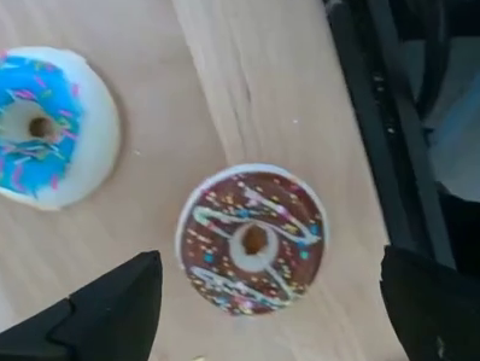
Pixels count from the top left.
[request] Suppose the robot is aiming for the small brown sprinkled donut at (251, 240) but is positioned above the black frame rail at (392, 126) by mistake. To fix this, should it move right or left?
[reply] Left
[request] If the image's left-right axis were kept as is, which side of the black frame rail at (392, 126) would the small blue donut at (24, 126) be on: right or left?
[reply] Left
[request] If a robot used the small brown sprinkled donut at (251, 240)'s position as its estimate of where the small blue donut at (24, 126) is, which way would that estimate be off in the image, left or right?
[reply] Right
